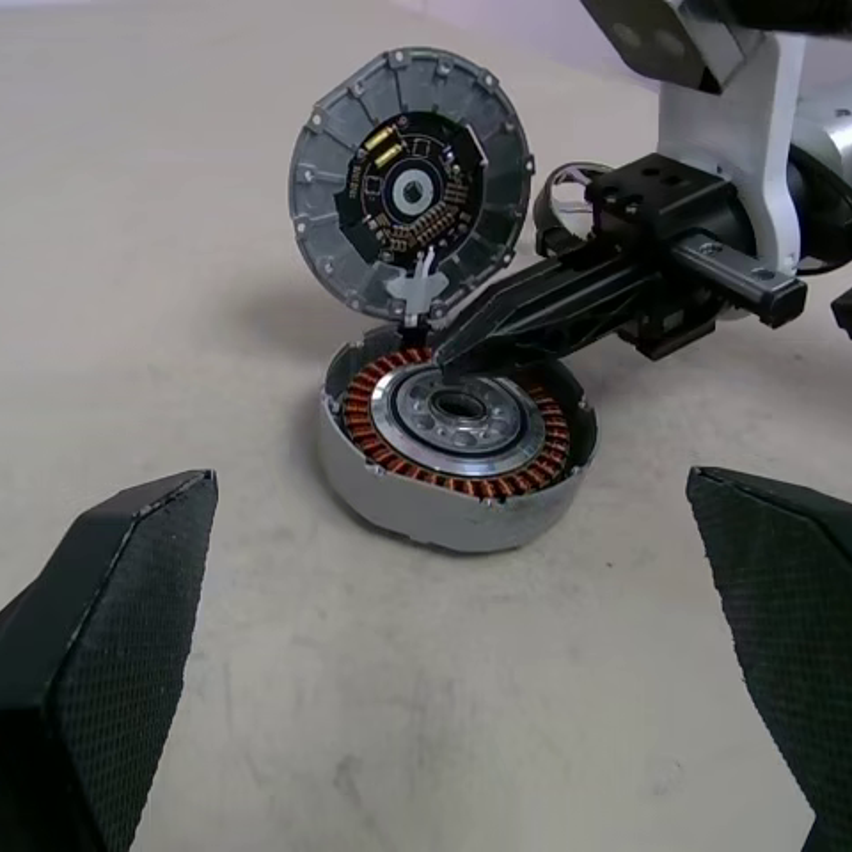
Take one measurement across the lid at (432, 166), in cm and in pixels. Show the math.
Real size: about 7.8 cm
Endpoints: (309, 265), (510, 105)
Apparent size = sqrt((510 - 309)^2 + (265 - 105)^2) = 257 px
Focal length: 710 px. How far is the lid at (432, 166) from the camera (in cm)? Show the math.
Distance = focal length * real size / apparent size = 710 * 7.8 / 257 = 21.5 cm
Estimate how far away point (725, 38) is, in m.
0.170
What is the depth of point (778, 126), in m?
0.184
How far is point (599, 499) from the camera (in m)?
0.233
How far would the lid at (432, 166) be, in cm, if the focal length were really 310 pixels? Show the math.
Distance = focal length * real size / apparent size = 310 * 7.8 / 257 = 9.4 cm
